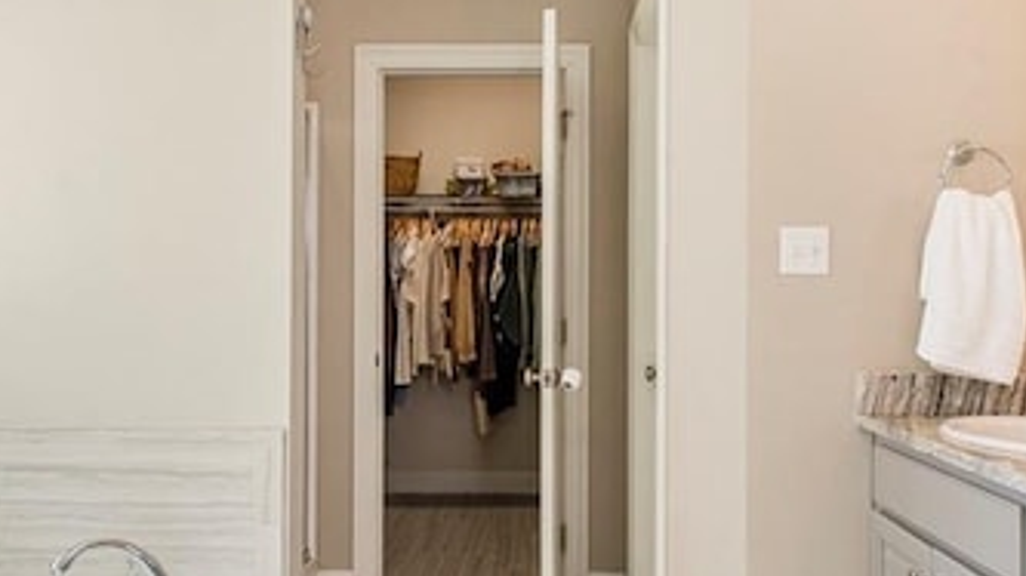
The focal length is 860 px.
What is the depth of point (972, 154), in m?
2.014
